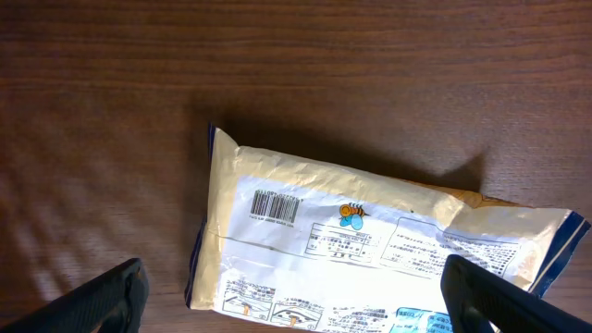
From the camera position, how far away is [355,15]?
16.8 centimetres

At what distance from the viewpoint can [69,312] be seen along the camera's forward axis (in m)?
0.064

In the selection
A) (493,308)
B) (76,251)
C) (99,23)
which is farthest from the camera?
(76,251)

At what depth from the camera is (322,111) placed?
0.606ft

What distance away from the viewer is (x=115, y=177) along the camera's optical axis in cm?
19.4

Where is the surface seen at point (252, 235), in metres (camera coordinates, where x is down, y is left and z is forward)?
(0.039, 0.026, 0.171)

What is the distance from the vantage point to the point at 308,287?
18.4 centimetres

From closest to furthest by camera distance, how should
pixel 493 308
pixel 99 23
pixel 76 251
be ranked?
pixel 493 308, pixel 99 23, pixel 76 251

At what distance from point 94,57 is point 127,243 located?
0.404ft

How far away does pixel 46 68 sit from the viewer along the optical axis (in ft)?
0.563

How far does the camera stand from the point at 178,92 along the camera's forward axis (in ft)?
0.586

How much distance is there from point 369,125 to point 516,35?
0.324ft

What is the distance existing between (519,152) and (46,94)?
299 millimetres

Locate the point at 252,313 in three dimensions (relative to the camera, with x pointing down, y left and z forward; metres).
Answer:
(0.092, 0.029, 0.189)

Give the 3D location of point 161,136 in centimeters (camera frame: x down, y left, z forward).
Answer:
(-1.9, 8.5, 18.6)

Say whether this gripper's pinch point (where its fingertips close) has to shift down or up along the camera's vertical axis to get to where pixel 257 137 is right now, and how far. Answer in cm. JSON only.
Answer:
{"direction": "up", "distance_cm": 5.2}

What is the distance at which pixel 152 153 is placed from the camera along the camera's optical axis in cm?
18.9

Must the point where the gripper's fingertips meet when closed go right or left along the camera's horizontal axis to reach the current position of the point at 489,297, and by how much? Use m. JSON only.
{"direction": "right", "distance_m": 0.048}

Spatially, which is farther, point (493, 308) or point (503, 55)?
point (503, 55)

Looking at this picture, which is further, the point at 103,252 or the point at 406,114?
the point at 103,252

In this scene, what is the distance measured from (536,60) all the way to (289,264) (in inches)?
7.55

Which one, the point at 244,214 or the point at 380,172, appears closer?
the point at 244,214

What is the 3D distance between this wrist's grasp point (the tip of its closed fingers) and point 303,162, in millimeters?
79

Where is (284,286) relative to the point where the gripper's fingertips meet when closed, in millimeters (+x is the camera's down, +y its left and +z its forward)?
(39, 7, 87)

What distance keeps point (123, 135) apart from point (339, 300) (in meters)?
0.170

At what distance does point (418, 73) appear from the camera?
180 mm
